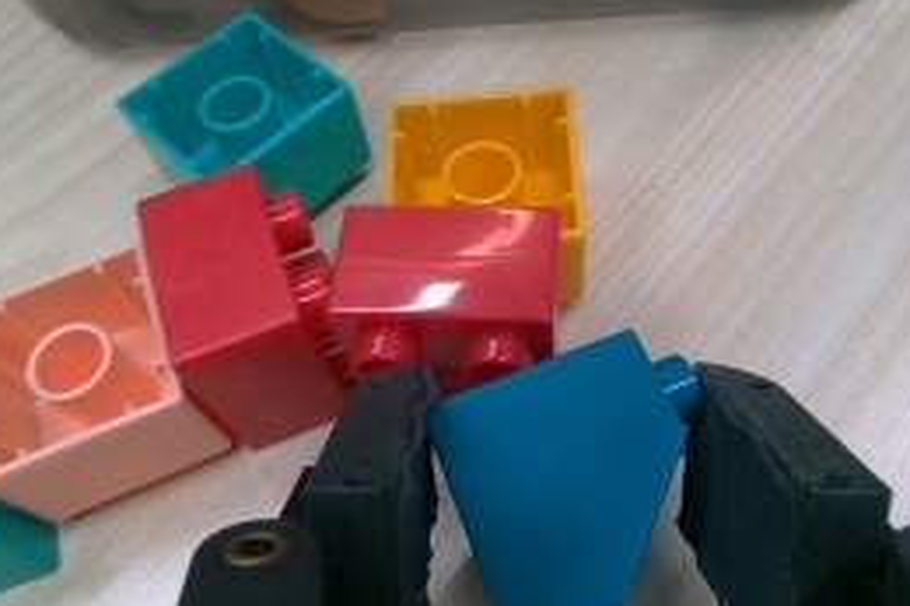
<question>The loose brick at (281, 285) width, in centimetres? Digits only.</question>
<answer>2.4</answer>
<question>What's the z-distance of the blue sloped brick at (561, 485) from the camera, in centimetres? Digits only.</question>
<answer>8.3</answer>
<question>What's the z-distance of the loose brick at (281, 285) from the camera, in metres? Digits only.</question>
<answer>0.108</answer>
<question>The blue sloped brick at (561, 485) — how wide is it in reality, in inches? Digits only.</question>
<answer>1.0</answer>
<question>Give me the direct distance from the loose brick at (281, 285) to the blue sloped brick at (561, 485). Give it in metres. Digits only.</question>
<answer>0.052</answer>
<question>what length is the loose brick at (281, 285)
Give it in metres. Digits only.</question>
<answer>0.043</answer>
